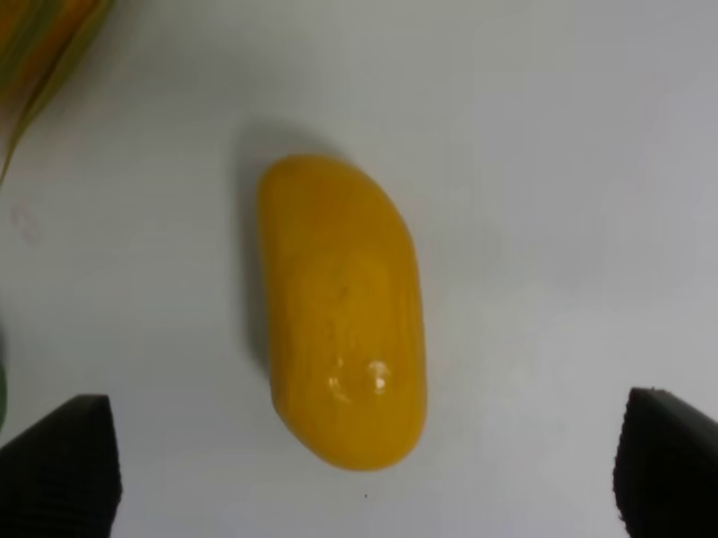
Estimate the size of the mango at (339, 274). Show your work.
Physical size ≈ 11.5 cm
Edge pixels: (331, 158), (355, 470)
Size in the image = √((355 - 331)² + (470 - 158)²) = 313 px
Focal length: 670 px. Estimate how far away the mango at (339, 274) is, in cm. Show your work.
Distance from the camera = focal length × physical size / size in the image = 670 × 11.5 / 313 = 24.6 cm
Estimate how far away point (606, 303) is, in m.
0.279
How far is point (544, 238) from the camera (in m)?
0.274
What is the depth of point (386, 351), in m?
0.237
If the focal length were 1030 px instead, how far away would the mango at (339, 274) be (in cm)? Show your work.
Distance from the camera = focal length × physical size / size in the image = 1030 × 11.5 / 313 = 37.8 cm
